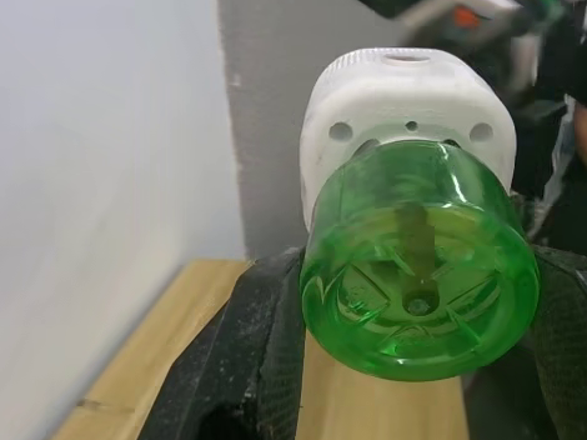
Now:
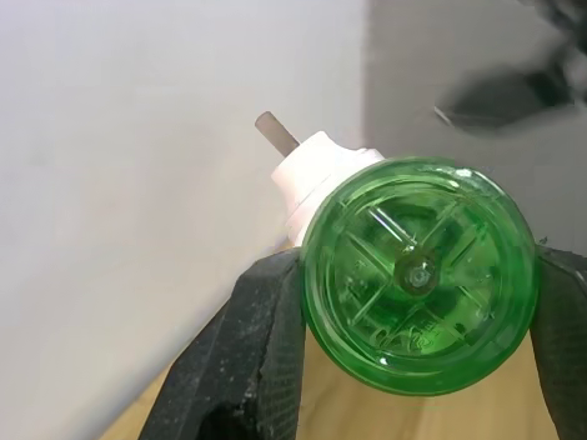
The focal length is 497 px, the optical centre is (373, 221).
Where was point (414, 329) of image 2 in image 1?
moved
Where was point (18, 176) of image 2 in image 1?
out of view
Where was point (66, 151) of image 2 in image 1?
out of view
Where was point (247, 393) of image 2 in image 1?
on the gripper
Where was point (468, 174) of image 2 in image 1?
moved
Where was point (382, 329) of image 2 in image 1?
moved
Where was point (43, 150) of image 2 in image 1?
out of view
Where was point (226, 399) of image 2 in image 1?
on the gripper
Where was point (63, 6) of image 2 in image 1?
out of view
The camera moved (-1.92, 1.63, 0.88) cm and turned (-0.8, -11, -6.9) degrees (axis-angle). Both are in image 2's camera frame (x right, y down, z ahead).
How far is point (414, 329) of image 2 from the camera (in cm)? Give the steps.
Same point in image 1: it moved, so can't triangulate
Estimated depth ≈ 9.5 cm
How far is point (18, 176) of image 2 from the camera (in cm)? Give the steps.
Same point in image 1: out of view, so can't triangulate
Estimated depth ≈ 26.8 cm
